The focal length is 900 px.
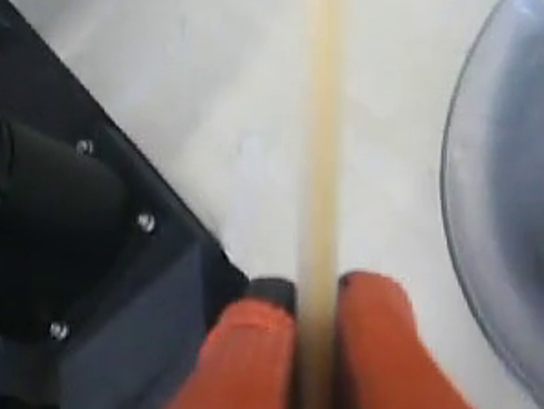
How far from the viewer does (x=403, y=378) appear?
0.297 feet

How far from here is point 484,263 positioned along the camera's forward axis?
37.7cm

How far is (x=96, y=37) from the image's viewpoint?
585 mm

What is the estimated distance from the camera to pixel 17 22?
25.31 inches

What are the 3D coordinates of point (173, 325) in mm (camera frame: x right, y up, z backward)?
(-48, -58, -455)

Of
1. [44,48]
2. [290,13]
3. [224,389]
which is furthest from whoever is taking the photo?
[44,48]

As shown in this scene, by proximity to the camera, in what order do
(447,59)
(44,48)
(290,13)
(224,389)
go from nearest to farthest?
(224,389) → (447,59) → (290,13) → (44,48)

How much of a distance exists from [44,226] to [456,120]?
200 millimetres

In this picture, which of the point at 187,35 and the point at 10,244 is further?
the point at 187,35

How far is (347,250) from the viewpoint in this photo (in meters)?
0.427

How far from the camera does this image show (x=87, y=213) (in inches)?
17.97

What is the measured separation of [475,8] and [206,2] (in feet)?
0.588

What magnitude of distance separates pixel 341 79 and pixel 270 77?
0.047 metres

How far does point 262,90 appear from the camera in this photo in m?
0.488

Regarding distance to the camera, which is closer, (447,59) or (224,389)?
(224,389)

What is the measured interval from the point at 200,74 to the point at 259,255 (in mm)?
125

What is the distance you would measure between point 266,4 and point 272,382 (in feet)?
1.434

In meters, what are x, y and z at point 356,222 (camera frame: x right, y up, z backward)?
(0.040, -0.009, -0.428)

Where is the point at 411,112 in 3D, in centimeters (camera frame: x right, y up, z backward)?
(6.7, 4.4, -42.8)

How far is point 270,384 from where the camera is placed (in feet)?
0.293

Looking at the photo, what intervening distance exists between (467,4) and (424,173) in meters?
0.088

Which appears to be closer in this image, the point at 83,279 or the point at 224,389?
the point at 224,389

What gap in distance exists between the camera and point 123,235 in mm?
474
